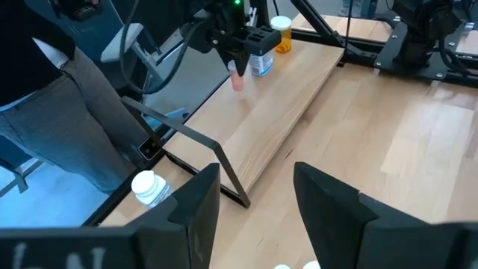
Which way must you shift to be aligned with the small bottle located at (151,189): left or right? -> It's left for the small bottle located at (151,189).
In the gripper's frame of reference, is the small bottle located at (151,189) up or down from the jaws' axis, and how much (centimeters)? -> Shift 16.4cm down.
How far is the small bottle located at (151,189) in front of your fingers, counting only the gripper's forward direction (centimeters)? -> The small bottle located at (151,189): 23.2cm.
